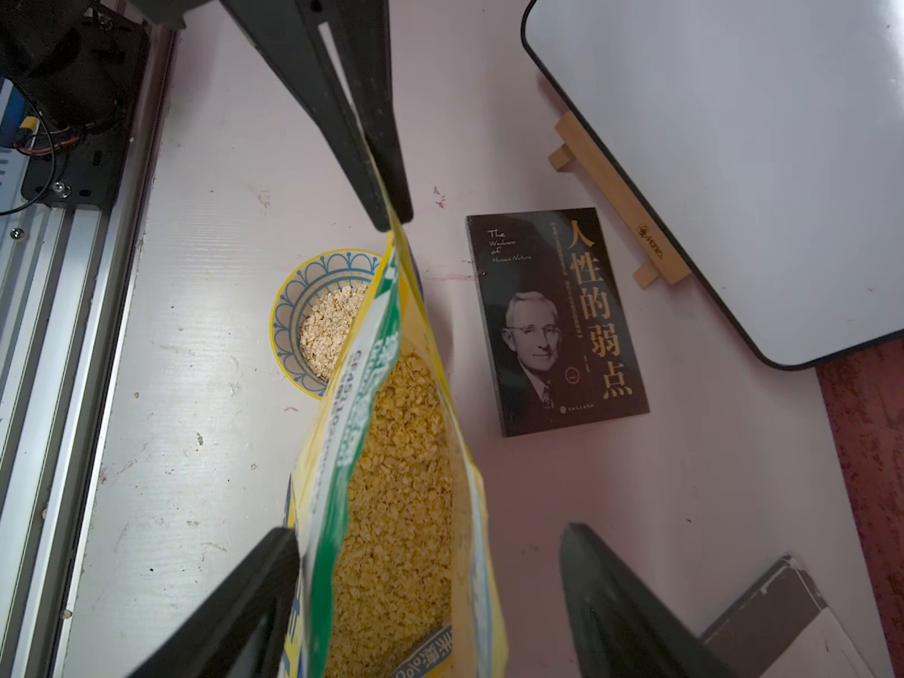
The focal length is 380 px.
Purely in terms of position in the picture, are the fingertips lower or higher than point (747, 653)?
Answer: In the picture, the fingertips appear higher than point (747, 653).
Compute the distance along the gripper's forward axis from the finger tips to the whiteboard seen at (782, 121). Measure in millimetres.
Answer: Looks like 274 mm.
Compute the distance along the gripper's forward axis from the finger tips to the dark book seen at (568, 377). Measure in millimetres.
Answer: Looks like 246 mm.
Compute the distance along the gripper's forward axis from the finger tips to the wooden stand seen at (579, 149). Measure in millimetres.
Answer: Looks like 364 mm.
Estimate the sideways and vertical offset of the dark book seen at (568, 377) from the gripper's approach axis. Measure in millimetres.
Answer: To line the gripper up with the dark book seen at (568, 377) in its own frame, it should move 134 mm to the right and 111 mm down.
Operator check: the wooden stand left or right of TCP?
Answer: Right, judging by the image.
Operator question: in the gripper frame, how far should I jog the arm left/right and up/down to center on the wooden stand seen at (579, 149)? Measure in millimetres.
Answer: The gripper should go 154 mm to the right and 70 mm up.
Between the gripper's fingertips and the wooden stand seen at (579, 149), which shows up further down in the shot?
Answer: The gripper's fingertips are further down in the shot.
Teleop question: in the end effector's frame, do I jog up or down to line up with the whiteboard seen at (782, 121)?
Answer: For pointing at the whiteboard seen at (782, 121), the required vertical shift in gripper coordinates is up.
